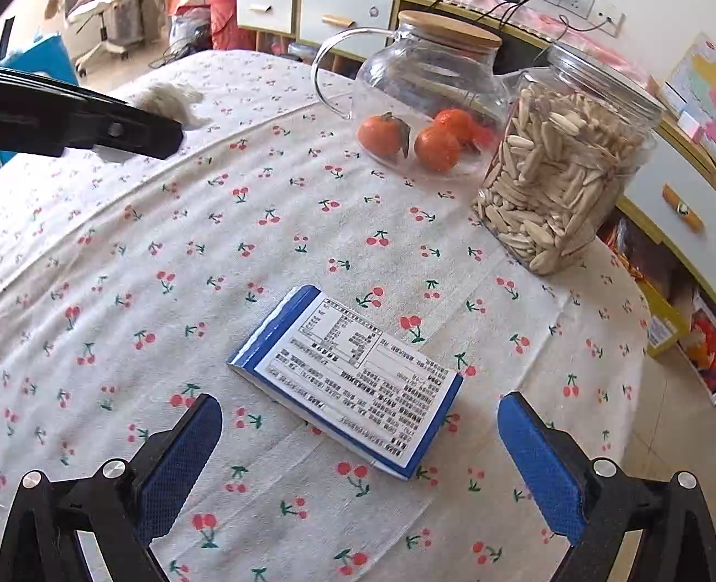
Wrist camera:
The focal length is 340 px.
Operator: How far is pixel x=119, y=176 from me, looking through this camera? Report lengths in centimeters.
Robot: 24.0 centimeters.
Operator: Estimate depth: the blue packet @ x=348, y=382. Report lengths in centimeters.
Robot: 15.0 centimeters.
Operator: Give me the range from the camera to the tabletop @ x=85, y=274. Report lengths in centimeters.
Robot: 18.5 centimeters.
